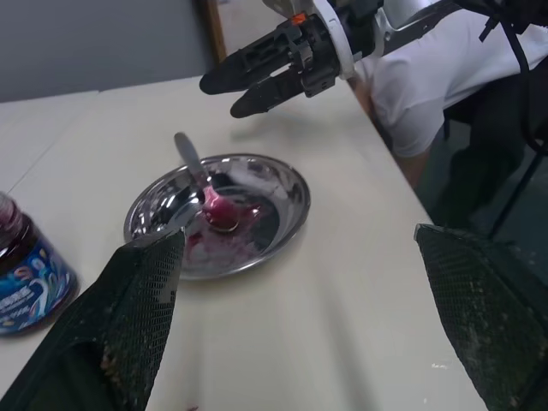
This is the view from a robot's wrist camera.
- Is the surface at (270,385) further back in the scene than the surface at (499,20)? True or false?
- false
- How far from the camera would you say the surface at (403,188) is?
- The depth is 27 cm.
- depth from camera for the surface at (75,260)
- Its depth is about 25 cm.
